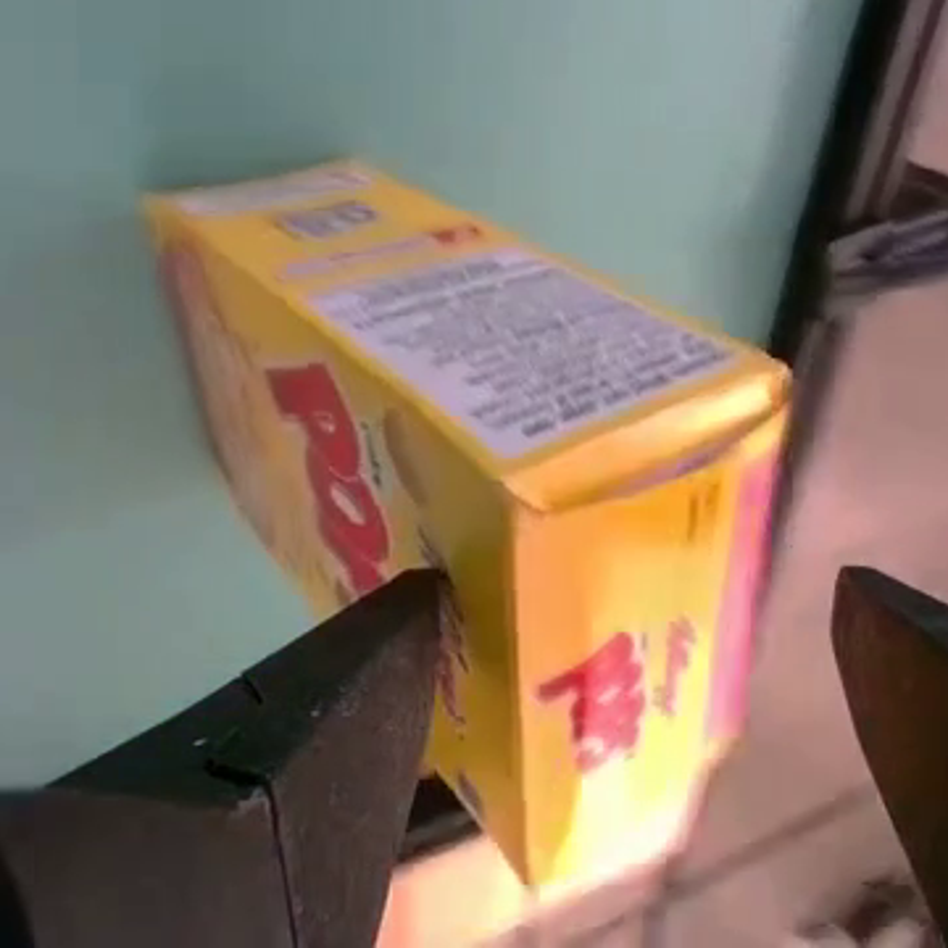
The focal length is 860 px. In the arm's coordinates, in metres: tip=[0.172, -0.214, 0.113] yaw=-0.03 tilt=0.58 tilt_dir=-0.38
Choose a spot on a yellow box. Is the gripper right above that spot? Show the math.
Yellow box: pixel (480, 420)
Where the gripper would land: (661, 618)
Error right in the image ≈ -0.017 m
Error up in the image ≈ 0.028 m
Image right, in the arm's axes = (cos(yaw), sin(yaw)) = (cos(-0.03), sin(-0.03)) = (1.000, -0.030)
Image up, in the arm's axes = (-sin(yaw), cos(yaw)) = (0.030, 1.000)
Move = error right × image right + error up × image up = -0.017 × (1.000, -0.030) + 0.028 × (0.030, 1.000) = (-0.016, 0.029) m
New position = tip + move = (0.172, -0.214) + (-0.016, 0.029) = (0.156, -0.185) m
Length of the move = √((-0.016)² + 0.029²) = 0.033 m
Lined up (within 0.02 m)? 0.033 ≥ 0.02, so no
